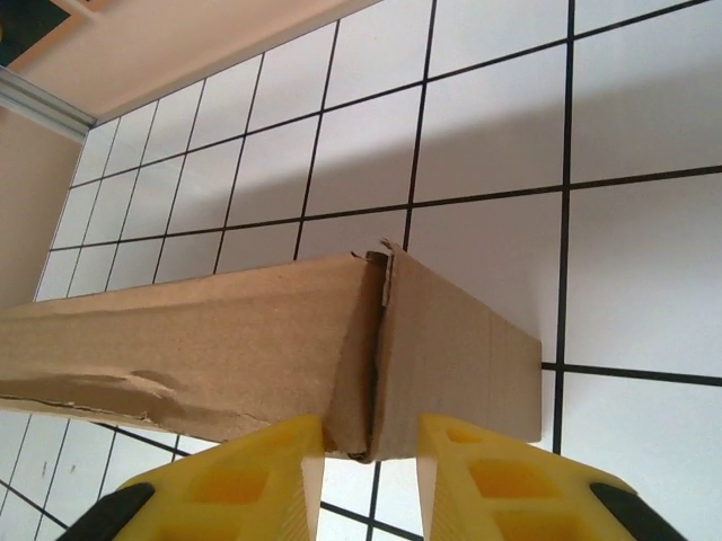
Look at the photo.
Input: Does the surface at (477, 65) appear closer to the camera than the surface at (370, 375) in this picture?
Output: no
Input: Compare the depth of the surface at (222, 71) and the surface at (31, 109). Which is farther?
Output: It would be the surface at (31, 109).
Input: What's the distance from my viewpoint to the surface at (565, 313)?
Output: The depth is 9.1 in.
Input: Determine whether the surface at (607, 415) is positioned at a distance of less than 20 in from the camera.
Output: yes
Input: How far do you reckon the surface at (607, 415) is from the surface at (565, 313)?
Output: 2.1 in or so.
Input: Distance of the surface at (284, 29) from the lens?
Output: Looks like 18.1 in.
